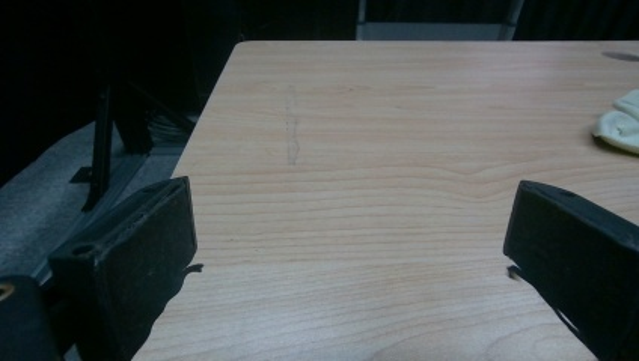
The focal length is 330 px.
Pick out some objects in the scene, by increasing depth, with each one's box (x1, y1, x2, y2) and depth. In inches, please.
- white cloth: [592, 110, 639, 153], 10.5 in
- black metal stand: [72, 0, 194, 212], 40.2 in

